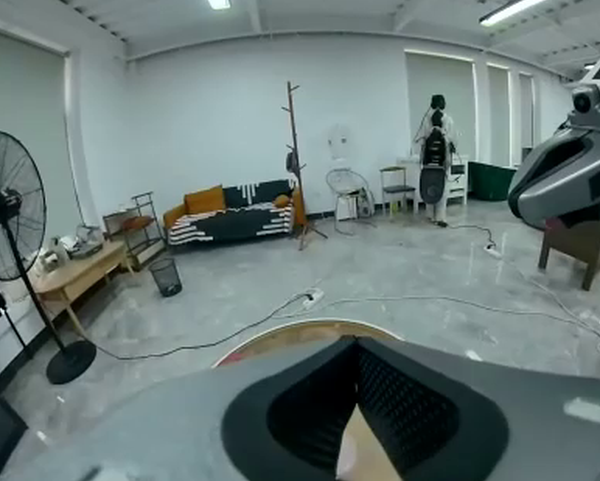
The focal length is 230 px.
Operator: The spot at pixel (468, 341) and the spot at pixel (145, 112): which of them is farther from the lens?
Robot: It would be the spot at pixel (145, 112).
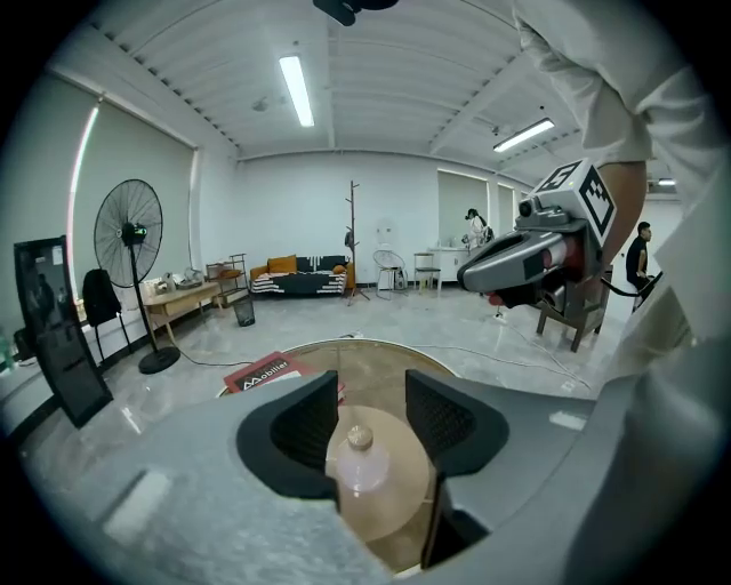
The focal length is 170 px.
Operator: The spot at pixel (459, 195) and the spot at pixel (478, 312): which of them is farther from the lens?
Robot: It would be the spot at pixel (459, 195).
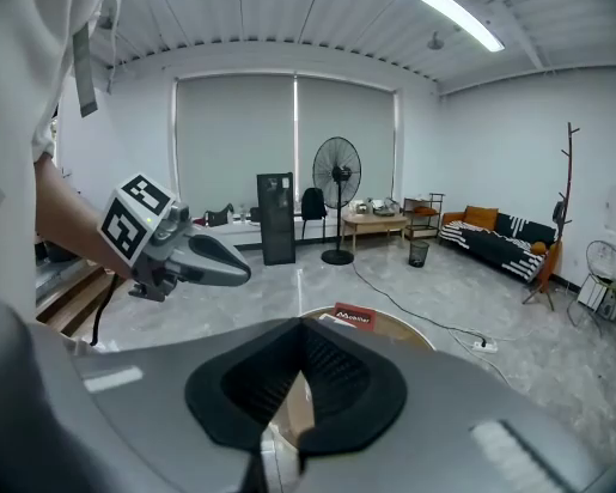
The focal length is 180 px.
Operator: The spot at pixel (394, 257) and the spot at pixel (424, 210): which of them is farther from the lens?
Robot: It would be the spot at pixel (424, 210).
